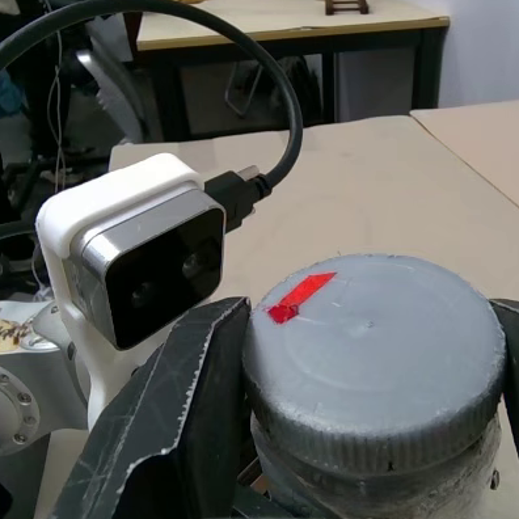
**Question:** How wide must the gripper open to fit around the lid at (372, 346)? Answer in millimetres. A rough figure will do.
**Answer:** 44

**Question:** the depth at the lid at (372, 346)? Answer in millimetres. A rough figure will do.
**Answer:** 89

